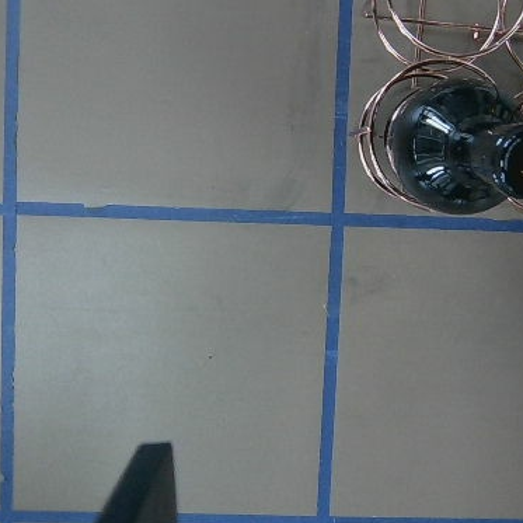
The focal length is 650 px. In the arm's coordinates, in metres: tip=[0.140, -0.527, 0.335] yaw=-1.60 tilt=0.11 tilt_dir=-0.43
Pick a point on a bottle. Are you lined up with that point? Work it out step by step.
Bottle: pixel (464, 150)
Going straight down, the gripper lands at: (319, 284)
Error right in the picture ≈ 0.062 m
Error up in the picture ≈ 0.084 m
Picture right, in the arm's axes = (cos(yaw), sin(yaw)) = (cos(-1.60), sin(-1.60)) = (-0.029, -1.000)
Picture up, in the arm's axes = (-sin(yaw), cos(yaw)) = (1.000, -0.029)
Move = error right × picture right + error up × picture up = 0.062 × (-0.029, -1.000) + 0.084 × (1.000, -0.029) = (0.082, -0.064) m
Target = tip + move = (0.140, -0.527) + (0.082, -0.064) = (0.222, -0.591) m
Length of the move = √(0.082² + (-0.064)²) = 0.104 m
Lined up (within 0.02 m)? 0.104 ≥ 0.02, so no
